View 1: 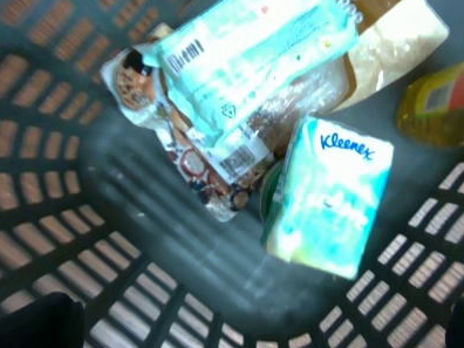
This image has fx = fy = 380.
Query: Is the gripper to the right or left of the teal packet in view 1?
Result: Left
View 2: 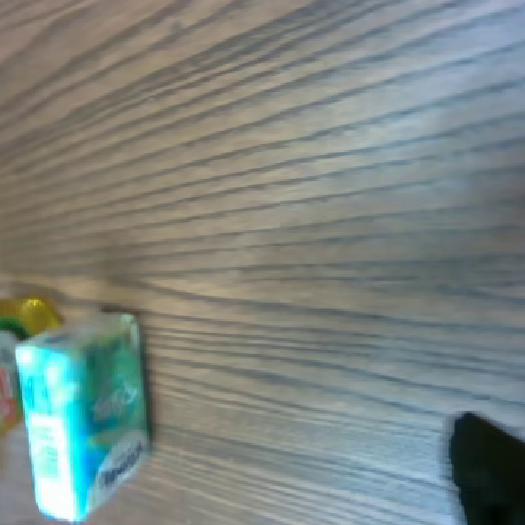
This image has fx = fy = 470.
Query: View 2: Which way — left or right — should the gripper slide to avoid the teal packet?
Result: Right
